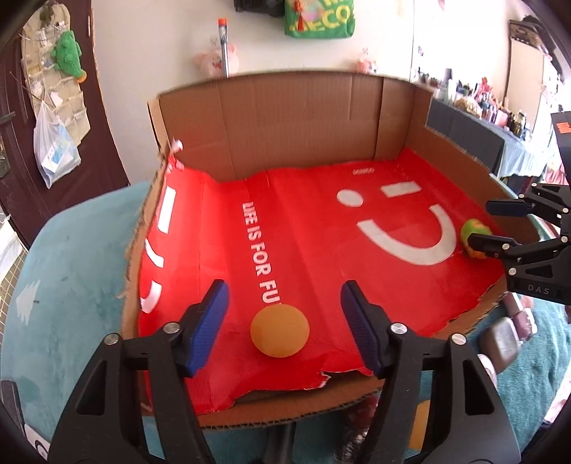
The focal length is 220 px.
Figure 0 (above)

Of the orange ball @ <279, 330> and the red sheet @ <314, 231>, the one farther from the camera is the red sheet.
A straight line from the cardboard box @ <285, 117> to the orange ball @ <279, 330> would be 23 centimeters long.
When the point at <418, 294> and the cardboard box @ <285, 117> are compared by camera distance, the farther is the cardboard box @ <285, 117>.
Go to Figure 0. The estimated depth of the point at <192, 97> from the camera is 19 centimeters.
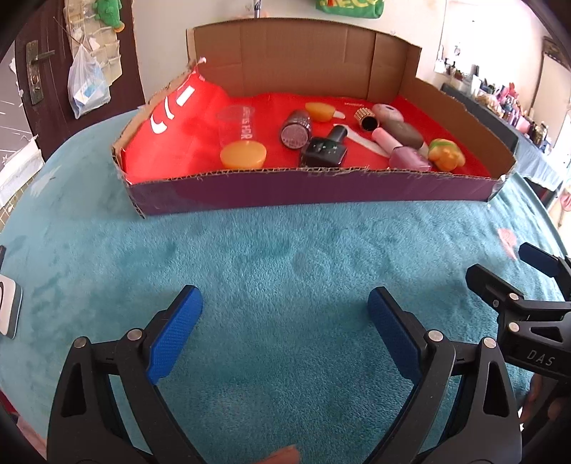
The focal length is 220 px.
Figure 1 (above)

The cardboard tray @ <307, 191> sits 14 centimeters from the camera.
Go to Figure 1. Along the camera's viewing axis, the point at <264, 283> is 12 centimeters out.
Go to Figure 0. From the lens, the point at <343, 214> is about 23 centimeters away.
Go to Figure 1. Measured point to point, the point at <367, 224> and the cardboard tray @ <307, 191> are 5 centimeters apart.
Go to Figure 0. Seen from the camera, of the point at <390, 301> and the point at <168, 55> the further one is the point at <168, 55>.
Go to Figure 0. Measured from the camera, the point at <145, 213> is 14 centimeters away.
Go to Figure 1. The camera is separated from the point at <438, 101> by 22 centimeters.
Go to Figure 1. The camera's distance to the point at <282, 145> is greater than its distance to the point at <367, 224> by 5 centimeters.
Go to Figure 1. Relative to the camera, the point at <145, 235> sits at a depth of 14 centimeters.
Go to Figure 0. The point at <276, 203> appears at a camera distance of 24 centimeters.
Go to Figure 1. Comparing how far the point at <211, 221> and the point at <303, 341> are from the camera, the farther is the point at <211, 221>.
